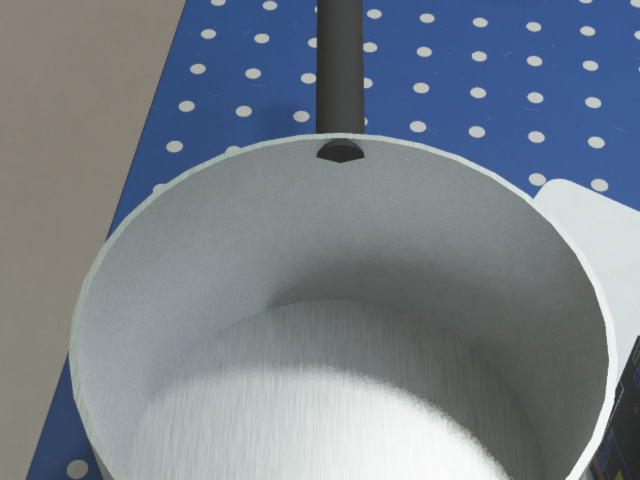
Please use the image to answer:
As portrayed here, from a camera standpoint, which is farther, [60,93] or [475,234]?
[60,93]

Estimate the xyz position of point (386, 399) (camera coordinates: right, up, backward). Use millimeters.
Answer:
(31, -75, -490)

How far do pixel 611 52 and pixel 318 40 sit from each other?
0.263 meters

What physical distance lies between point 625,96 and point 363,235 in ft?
0.784

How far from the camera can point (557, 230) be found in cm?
41.3

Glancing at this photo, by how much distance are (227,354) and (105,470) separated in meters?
0.159

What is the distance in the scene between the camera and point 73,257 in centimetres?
167.1

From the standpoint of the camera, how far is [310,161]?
0.455 metres

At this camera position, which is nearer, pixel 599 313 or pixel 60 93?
pixel 599 313

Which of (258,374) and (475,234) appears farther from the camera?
(258,374)

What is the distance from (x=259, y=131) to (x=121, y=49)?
1472 mm

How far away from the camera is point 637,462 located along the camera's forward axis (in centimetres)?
41.6

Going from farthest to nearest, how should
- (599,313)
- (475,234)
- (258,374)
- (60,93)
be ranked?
(60,93) → (258,374) → (475,234) → (599,313)

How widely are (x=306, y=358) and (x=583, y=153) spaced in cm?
21.8

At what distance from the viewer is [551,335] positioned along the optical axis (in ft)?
1.451

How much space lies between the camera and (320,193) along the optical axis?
471 mm

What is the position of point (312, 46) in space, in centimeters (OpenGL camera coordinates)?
(-0.5, 12.4, -66.7)

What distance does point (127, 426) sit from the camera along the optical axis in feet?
1.516

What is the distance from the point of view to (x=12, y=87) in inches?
76.27

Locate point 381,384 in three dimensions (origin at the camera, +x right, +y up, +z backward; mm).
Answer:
(29, -69, -496)

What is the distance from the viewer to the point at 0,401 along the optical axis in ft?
4.906

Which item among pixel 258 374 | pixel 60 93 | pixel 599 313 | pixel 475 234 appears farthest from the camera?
pixel 60 93

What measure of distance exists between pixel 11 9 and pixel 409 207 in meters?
1.808
